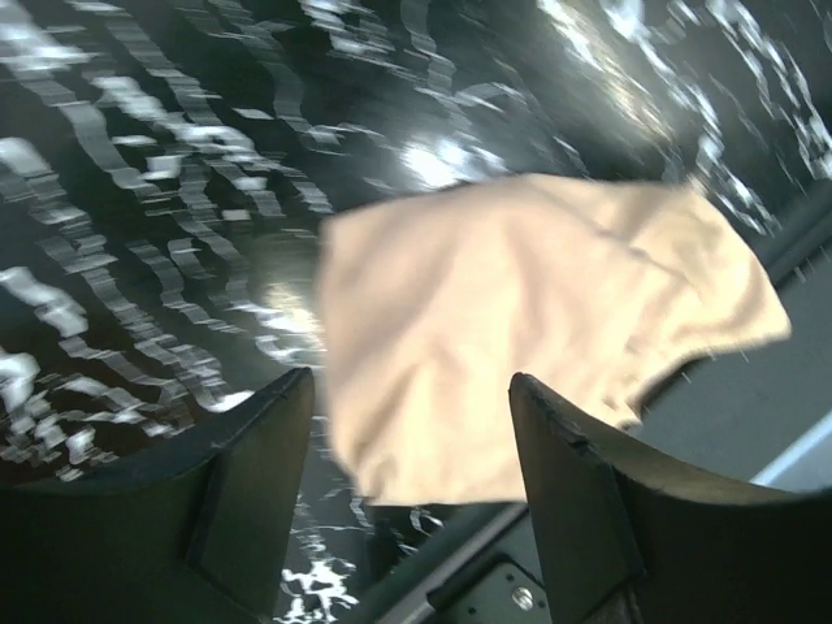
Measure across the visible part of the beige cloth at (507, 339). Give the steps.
True size ~ 31.3 cm
Opposite edges: (327, 376), (772, 287)
Size in pixels = sqrt((772 - 327)**2 + (376 - 287)**2) = 454 px
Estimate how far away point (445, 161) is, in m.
0.314
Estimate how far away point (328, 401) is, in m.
0.339
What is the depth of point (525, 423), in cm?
13.1
